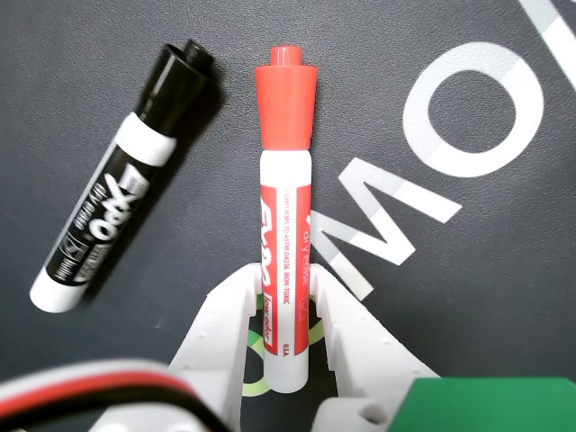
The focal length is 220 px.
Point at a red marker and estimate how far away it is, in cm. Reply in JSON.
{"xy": [284, 83], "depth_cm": 7.2}
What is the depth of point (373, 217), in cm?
8.9
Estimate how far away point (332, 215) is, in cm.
9.2
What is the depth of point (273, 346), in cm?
10.5
